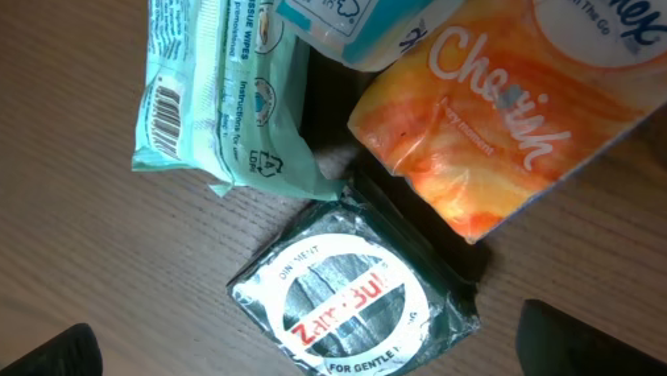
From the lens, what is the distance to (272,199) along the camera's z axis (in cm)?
16.3

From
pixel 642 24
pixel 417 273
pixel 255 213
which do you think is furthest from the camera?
pixel 255 213

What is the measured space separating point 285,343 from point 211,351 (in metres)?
0.06

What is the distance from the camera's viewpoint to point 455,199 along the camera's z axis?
119 mm

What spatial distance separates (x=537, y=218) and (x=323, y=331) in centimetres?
8.0

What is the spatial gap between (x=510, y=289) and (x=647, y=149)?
0.195ft

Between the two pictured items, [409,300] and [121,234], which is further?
[121,234]

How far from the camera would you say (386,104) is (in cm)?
11.4

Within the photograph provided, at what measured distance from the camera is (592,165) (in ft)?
0.45

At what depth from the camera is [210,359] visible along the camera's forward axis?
0.20 m

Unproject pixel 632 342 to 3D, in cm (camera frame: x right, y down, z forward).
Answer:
(9.9, 5.2, 15.1)

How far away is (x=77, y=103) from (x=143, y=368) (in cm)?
13.4

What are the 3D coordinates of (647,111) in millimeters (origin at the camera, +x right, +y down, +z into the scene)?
(72, -18, 105)

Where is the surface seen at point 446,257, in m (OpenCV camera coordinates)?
(0.039, 0.025, 0.155)

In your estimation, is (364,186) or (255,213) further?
(255,213)

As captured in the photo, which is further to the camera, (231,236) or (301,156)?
(231,236)

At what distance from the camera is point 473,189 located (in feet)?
0.38

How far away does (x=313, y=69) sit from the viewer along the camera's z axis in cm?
14.6

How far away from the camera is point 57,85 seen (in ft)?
0.55

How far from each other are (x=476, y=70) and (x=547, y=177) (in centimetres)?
3.3

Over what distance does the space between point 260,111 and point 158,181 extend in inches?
3.16

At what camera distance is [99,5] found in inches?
6.06

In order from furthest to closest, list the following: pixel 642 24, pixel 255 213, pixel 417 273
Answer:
pixel 255 213, pixel 417 273, pixel 642 24
